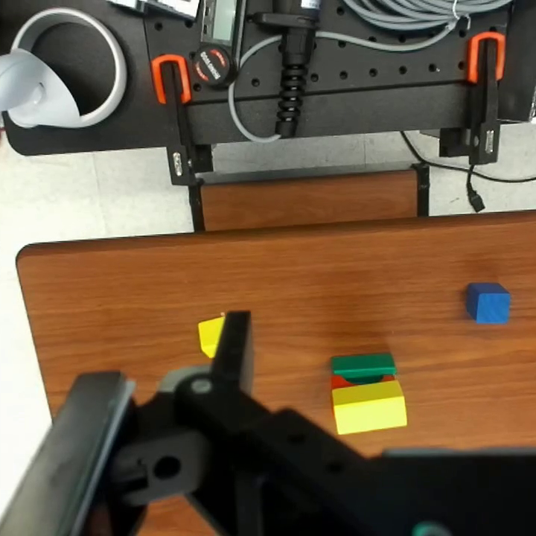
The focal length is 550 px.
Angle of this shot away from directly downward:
18°
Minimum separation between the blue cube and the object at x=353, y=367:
3.4 in
